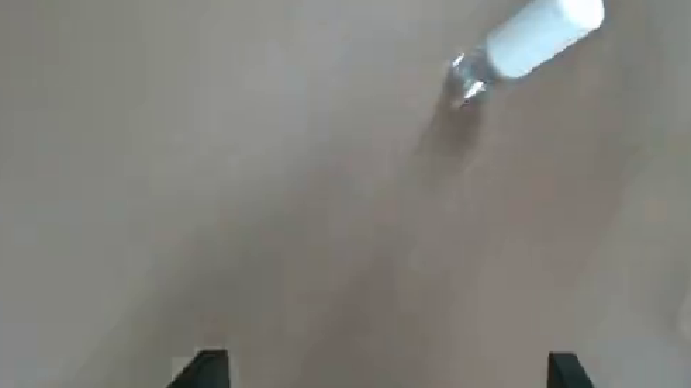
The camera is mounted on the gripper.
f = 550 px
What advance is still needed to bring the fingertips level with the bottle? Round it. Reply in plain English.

The along-axis distance from the fingertips to the bottle works out to 0.37 m.

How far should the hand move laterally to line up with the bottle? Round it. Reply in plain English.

I need to move sideways to line up with the bottle, and the move is 0.13 m to the right.

